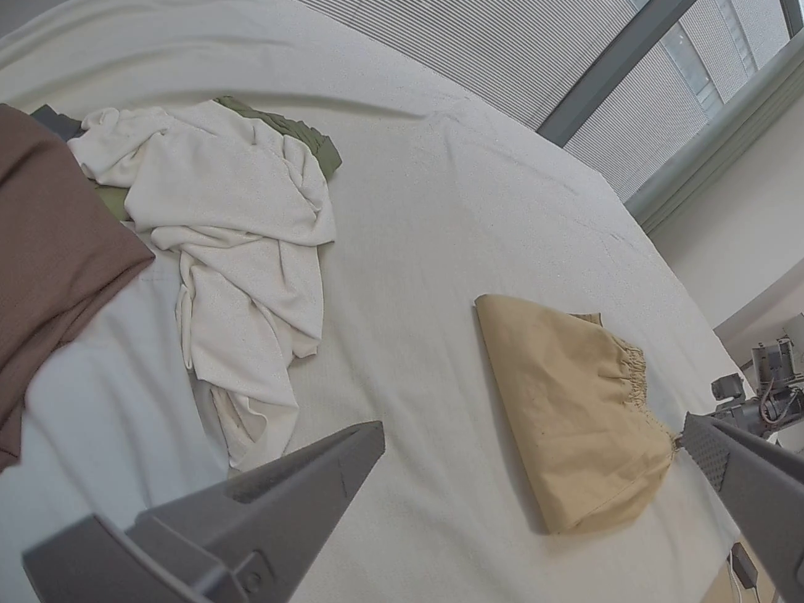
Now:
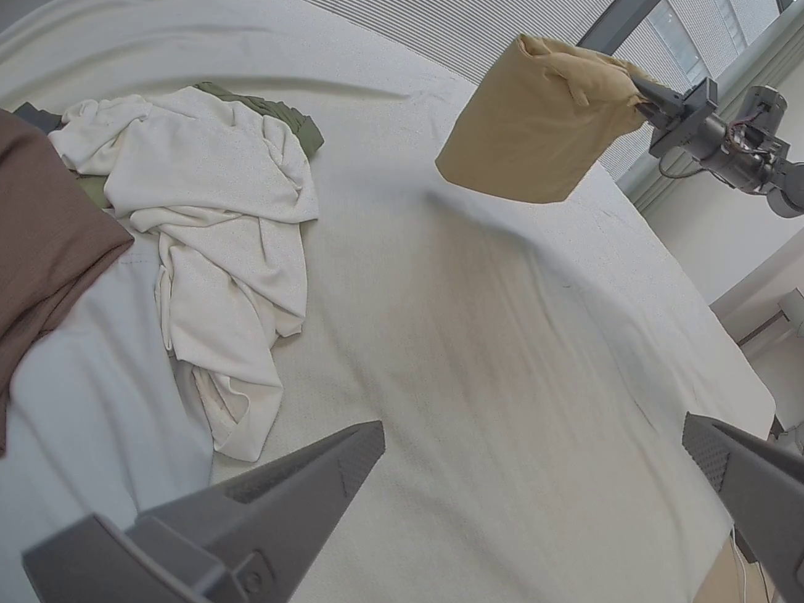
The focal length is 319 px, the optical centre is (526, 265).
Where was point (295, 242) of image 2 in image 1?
[313, 265]
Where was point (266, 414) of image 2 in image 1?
[282, 433]
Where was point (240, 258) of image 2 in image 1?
[260, 280]
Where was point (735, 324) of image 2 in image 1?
[739, 349]
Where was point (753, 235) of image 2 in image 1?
[760, 258]
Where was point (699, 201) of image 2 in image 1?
[706, 223]
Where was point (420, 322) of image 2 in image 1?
[430, 345]
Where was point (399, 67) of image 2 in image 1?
[415, 85]
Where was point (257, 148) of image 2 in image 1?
[277, 169]
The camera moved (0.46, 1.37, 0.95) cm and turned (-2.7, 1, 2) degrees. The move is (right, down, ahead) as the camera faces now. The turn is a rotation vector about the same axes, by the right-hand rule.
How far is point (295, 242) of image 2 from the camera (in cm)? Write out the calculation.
Same point in image 1: (313, 265)
Lens distortion: too large to triangulate
Depth ≈ 22.4 cm
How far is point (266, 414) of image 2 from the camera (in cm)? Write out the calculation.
Same point in image 1: (282, 433)
Lens distortion: too large to triangulate
Depth ≈ 14.9 cm
